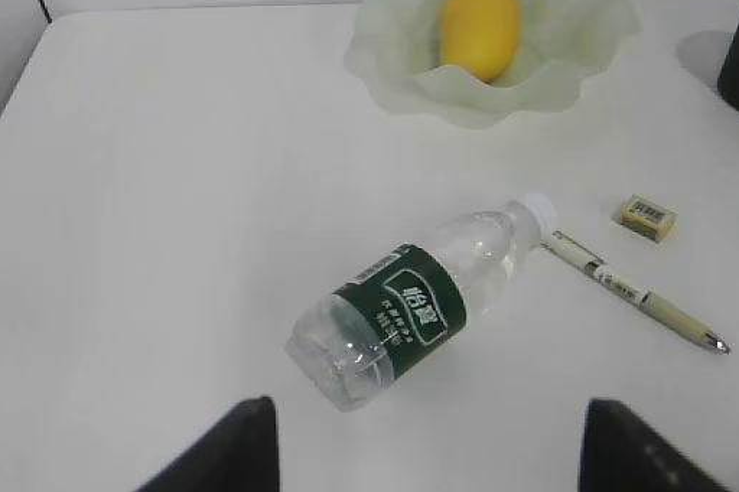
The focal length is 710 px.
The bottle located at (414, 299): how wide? Close to 56 millimetres.
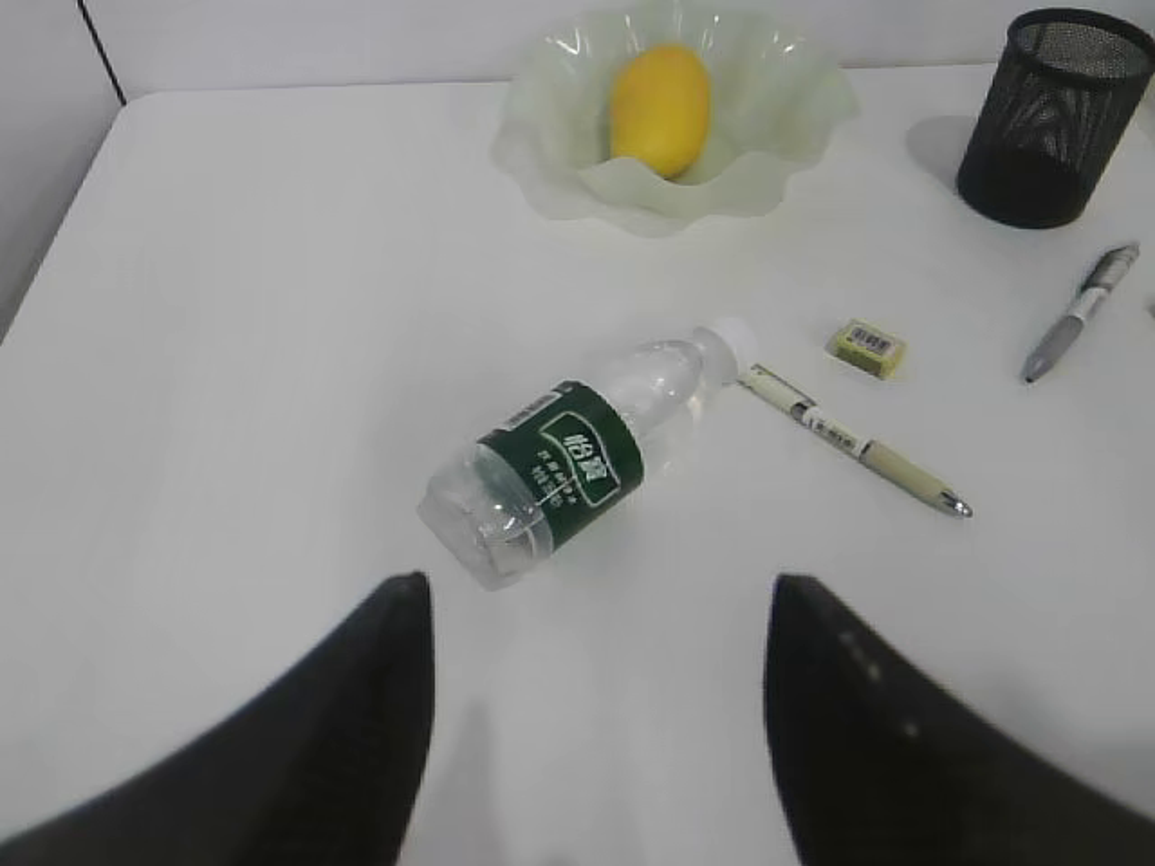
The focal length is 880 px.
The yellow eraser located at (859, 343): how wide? Close to 33 millimetres.
